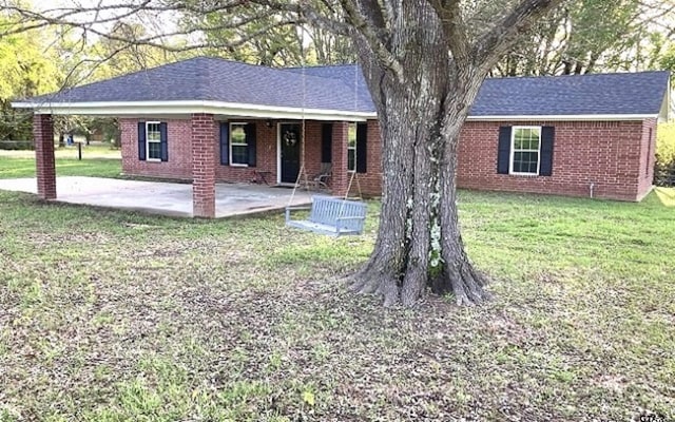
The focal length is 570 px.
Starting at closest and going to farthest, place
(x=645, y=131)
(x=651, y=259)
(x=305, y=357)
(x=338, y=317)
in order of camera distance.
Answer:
(x=305, y=357)
(x=338, y=317)
(x=651, y=259)
(x=645, y=131)

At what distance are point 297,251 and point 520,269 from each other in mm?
3120

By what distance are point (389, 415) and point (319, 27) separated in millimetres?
3774

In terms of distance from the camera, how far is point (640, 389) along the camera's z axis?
13.4 ft

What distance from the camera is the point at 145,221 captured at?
11047mm

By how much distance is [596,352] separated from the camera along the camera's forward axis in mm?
4742

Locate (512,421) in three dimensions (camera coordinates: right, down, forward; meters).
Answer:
(1.11, 1.34, 3.62)

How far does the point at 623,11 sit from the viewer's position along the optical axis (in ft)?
56.7

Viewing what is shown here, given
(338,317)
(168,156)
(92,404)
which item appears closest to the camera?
(92,404)

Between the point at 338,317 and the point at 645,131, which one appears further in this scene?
the point at 645,131

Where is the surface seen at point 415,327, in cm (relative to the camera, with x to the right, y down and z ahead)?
(71, 107, 524)

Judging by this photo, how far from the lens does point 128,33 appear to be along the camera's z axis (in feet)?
22.1

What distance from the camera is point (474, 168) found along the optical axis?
1752 cm

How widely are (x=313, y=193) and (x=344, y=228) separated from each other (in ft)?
26.7

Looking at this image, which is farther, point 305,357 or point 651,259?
point 651,259

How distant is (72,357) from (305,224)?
14.9 feet

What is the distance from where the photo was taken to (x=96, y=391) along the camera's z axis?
3918mm

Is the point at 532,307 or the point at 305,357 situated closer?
the point at 305,357

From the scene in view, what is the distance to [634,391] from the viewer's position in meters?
4.04

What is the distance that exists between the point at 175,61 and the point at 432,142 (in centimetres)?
872

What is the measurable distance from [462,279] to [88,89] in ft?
35.2

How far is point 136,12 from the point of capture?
20.0ft

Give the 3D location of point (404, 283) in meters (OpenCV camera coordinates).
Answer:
(0.70, 0.76, 5.97)
